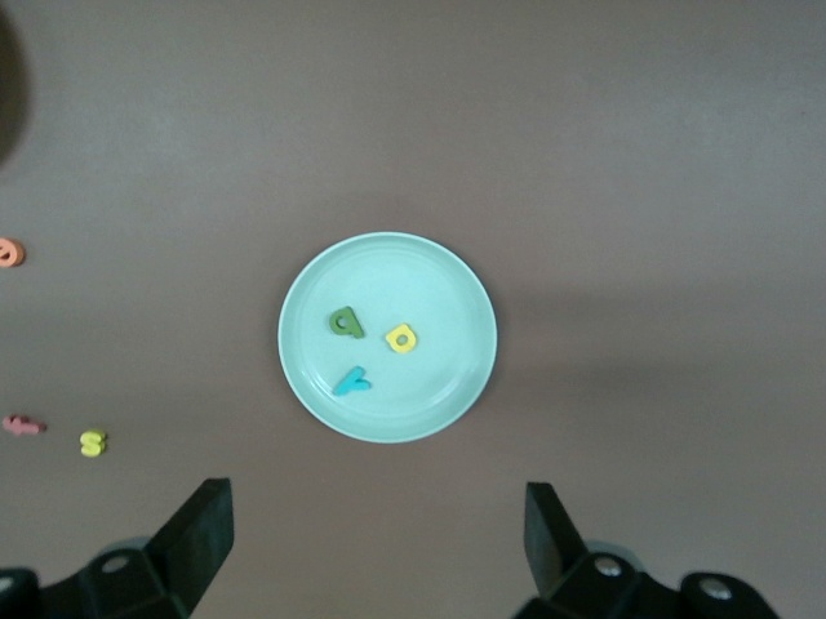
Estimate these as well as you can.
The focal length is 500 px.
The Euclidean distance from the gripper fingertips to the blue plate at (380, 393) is 325 mm.
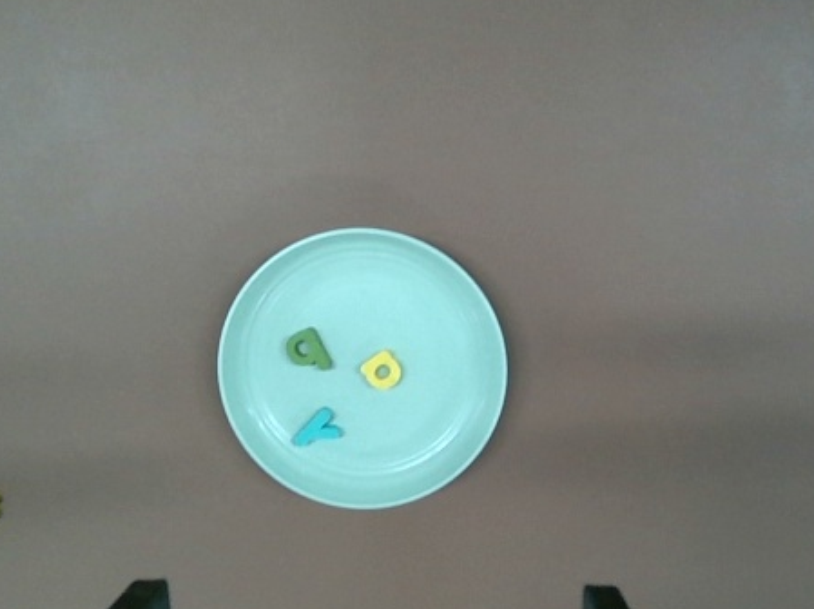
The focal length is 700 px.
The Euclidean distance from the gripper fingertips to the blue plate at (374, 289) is 343 mm.
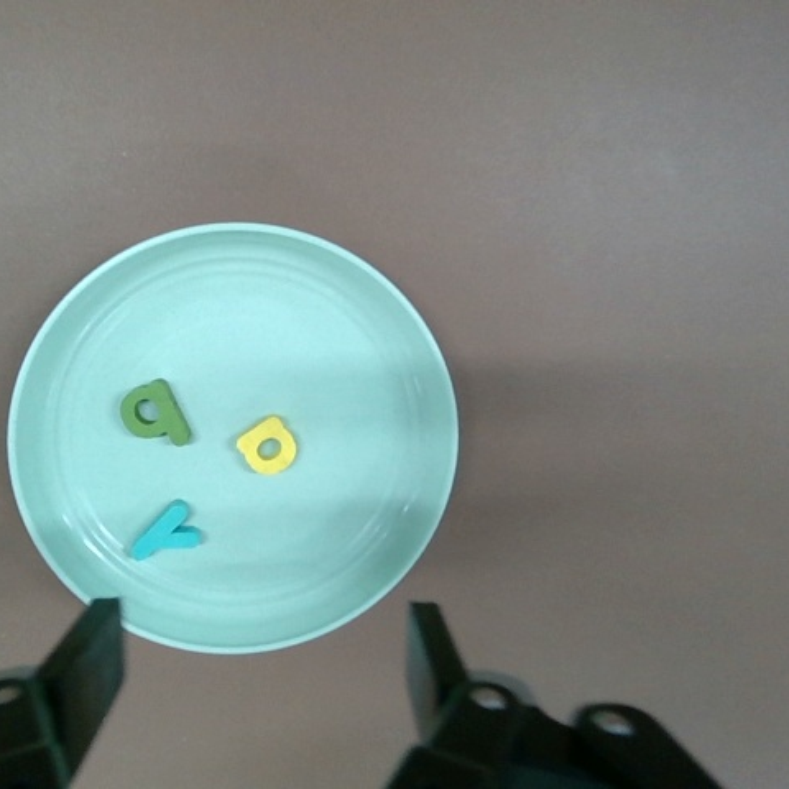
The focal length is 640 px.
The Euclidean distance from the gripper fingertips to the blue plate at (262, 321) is 158 mm.
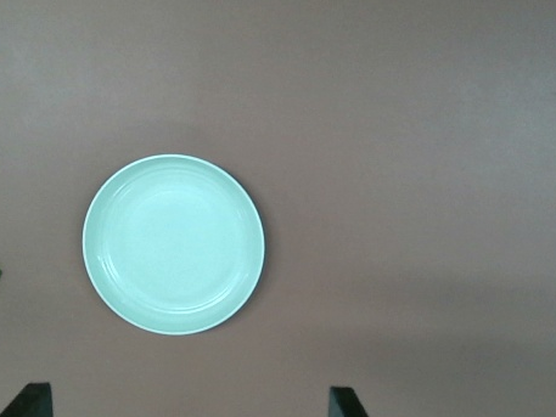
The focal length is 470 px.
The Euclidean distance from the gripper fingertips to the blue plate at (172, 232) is 372 mm.
